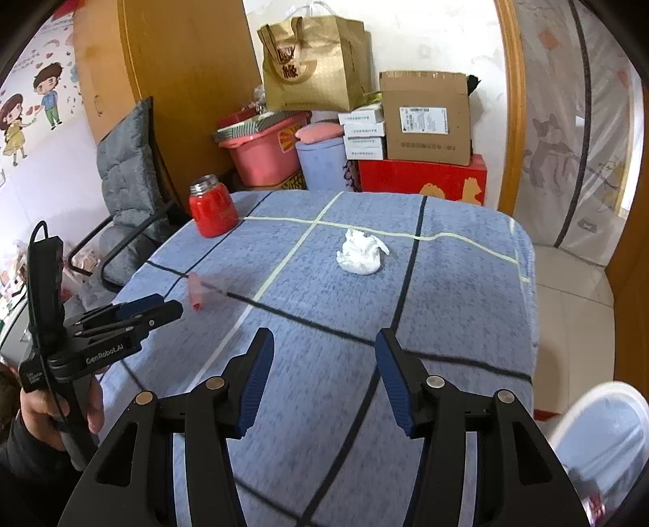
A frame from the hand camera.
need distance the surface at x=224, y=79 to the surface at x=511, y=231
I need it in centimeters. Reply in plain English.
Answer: In the real scene, the surface at x=224, y=79 and the surface at x=511, y=231 are separated by 99.6 centimeters, point to point.
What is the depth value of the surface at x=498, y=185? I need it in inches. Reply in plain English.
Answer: Looking through the camera, the surface at x=498, y=185 is about 26.3 inches away.
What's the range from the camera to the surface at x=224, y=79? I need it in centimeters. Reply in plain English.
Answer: The camera is separated from the surface at x=224, y=79 by 66.9 centimeters.
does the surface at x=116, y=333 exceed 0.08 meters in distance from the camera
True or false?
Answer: true
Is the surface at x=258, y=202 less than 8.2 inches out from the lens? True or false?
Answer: false
